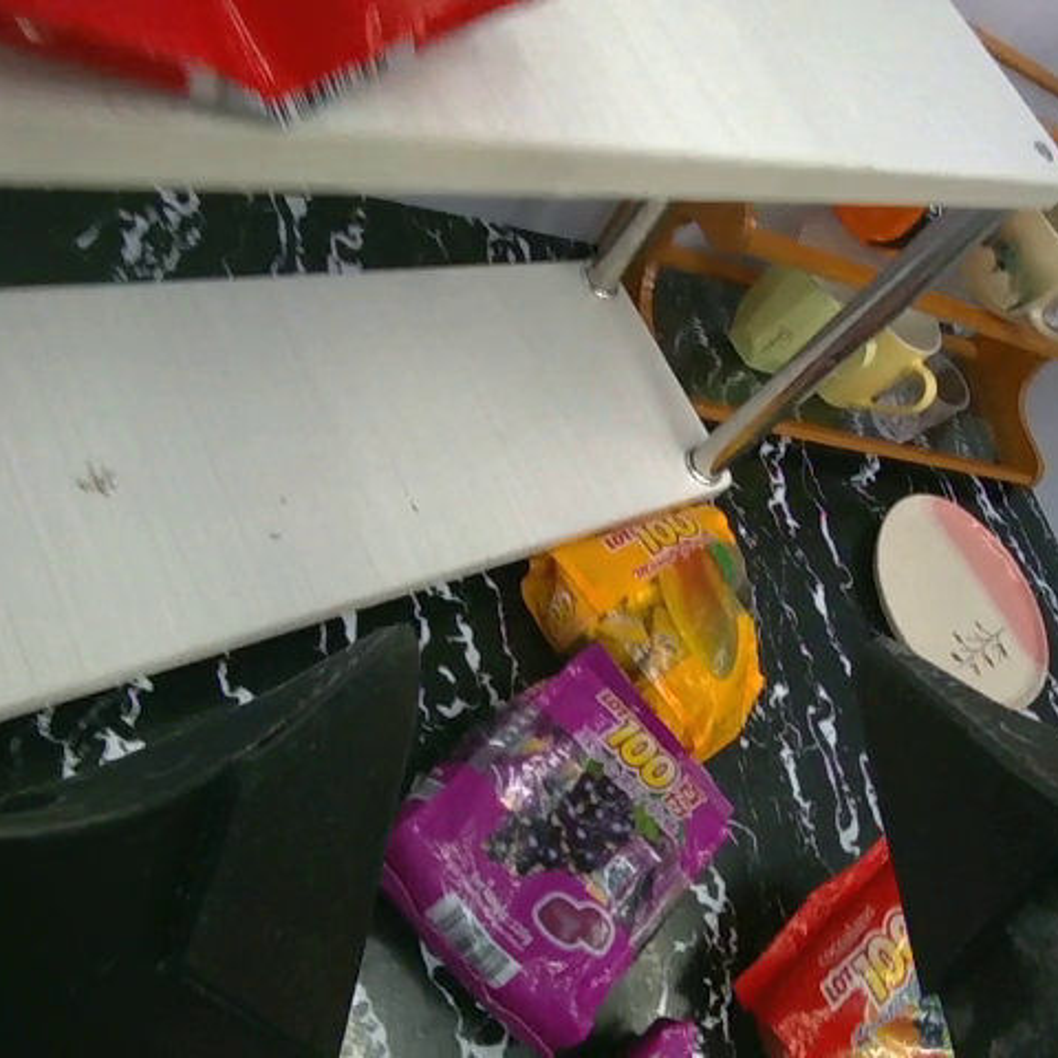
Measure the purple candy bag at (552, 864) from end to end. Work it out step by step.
Actual span ≈ 15.8 cm
Edge pixels: (445, 961), (679, 750)
Apparent span = √((679 - 445)² + (961 - 750)²) = 315 px
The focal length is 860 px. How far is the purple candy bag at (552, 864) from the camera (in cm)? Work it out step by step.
Depth = focal length × actual span / apparent span = 860 × 15.8 / 315 = 43.1 cm
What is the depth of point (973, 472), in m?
0.861
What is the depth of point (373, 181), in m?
0.181
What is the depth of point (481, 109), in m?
0.190
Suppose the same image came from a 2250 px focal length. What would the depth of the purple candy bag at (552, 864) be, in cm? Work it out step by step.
Depth = focal length × actual span / apparent span = 2250 × 15.8 / 315 = 112.9 cm
